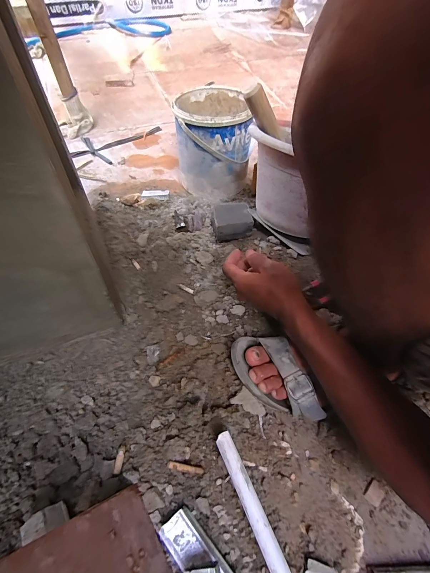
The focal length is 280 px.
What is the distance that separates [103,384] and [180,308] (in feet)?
0.546

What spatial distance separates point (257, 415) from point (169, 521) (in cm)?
15.0

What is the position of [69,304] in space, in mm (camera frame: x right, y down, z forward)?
(-195, 25, 378)

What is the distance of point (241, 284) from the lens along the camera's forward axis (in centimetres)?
37.9

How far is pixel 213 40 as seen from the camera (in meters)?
1.240

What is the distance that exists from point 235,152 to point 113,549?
66.2 cm

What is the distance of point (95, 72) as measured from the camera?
106.3cm

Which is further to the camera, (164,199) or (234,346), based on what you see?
(164,199)

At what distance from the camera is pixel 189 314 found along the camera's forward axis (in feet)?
1.546

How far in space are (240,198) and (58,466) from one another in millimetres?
617

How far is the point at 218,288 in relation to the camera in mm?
493

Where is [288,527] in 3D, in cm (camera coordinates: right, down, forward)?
(7.9, 26.0, 30.3)

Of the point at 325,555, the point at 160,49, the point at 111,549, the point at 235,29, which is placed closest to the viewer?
the point at 111,549

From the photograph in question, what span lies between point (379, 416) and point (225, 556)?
210mm

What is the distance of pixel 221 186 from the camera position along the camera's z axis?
68.5 cm

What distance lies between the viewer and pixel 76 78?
1.026 metres

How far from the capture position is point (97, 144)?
0.821m

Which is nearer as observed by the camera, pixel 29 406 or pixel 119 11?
pixel 29 406

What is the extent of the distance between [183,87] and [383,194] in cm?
117.0

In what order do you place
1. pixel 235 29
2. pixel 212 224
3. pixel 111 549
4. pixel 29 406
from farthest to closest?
pixel 235 29, pixel 212 224, pixel 29 406, pixel 111 549

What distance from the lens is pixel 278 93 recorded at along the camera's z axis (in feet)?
3.471

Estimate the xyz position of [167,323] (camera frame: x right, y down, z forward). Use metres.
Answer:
(-0.080, 0.062, 0.476)

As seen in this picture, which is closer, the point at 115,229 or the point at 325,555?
the point at 325,555
